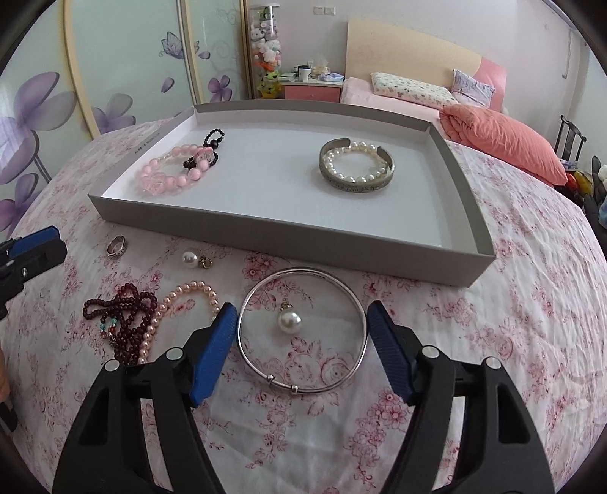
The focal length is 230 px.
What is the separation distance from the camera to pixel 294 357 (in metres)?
0.11

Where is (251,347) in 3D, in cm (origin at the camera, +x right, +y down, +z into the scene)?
(-2.7, 5.2, 11.3)

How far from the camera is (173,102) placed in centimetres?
103.6

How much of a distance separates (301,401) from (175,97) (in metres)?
1.54

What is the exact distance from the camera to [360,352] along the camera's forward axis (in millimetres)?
110

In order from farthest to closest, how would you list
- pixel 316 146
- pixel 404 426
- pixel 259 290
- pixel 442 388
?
1. pixel 316 146
2. pixel 259 290
3. pixel 404 426
4. pixel 442 388

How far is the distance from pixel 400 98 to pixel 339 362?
5.631 feet

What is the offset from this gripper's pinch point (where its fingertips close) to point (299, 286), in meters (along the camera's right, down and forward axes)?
(-0.003, -0.014, 0.006)

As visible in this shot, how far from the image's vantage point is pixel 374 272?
0.446ft

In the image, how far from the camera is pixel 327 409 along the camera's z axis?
92 millimetres

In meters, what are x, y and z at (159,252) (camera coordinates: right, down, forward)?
(-0.107, 0.004, 0.151)

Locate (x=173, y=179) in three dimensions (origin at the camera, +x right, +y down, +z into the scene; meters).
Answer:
(-0.120, -0.063, 0.188)

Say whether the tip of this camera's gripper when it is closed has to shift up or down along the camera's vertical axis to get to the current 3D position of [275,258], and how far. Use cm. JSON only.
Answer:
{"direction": "up", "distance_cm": 2.9}

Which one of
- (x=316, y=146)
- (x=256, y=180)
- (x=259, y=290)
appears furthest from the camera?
(x=316, y=146)

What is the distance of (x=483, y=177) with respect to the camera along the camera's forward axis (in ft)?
0.72

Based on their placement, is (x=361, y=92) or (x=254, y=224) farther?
(x=361, y=92)

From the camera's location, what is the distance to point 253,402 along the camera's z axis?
94 millimetres

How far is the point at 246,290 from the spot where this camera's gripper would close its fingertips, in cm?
3.6

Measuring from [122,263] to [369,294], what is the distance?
0.600 ft

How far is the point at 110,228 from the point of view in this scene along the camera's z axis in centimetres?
16.9

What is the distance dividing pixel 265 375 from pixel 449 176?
215 mm

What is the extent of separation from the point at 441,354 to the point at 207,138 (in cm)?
28.2

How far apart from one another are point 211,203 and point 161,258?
2.42 inches

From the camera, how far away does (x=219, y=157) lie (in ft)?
0.74

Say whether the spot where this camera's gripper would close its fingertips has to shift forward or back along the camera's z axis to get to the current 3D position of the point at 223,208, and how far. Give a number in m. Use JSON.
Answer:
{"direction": "forward", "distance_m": 0.047}

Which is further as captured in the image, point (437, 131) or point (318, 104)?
point (318, 104)
